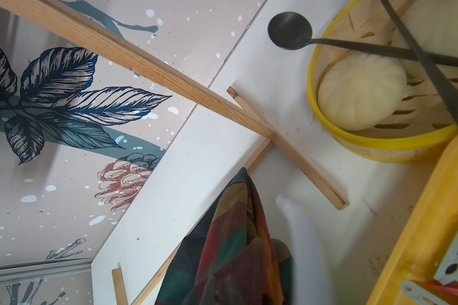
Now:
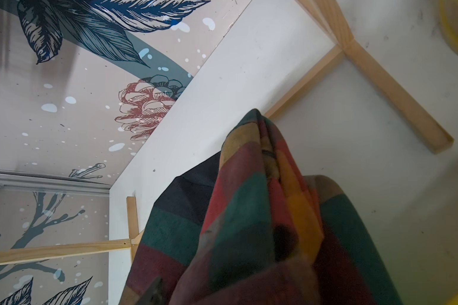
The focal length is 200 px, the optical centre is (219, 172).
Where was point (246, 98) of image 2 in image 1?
[212, 170]
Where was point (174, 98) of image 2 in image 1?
[150, 169]
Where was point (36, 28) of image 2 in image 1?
[21, 138]
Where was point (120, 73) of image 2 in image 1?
[98, 157]
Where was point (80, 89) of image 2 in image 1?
[60, 177]
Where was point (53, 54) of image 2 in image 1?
[35, 154]
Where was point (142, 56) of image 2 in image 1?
[118, 141]
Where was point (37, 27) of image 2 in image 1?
[22, 137]
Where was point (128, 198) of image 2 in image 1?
[113, 271]
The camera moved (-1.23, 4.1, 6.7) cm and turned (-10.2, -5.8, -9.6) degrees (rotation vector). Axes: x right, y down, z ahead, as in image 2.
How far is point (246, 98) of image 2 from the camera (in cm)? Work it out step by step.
Same point in image 1: (212, 170)
Lens distortion: small, but non-square pixels can throw off triangulation
Depth by eye ≈ 33.6 cm
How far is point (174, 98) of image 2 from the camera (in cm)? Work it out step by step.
Same point in image 1: (150, 169)
Lens distortion: small, but non-square pixels can throw off triangulation
Depth by eye ≈ 55.5 cm
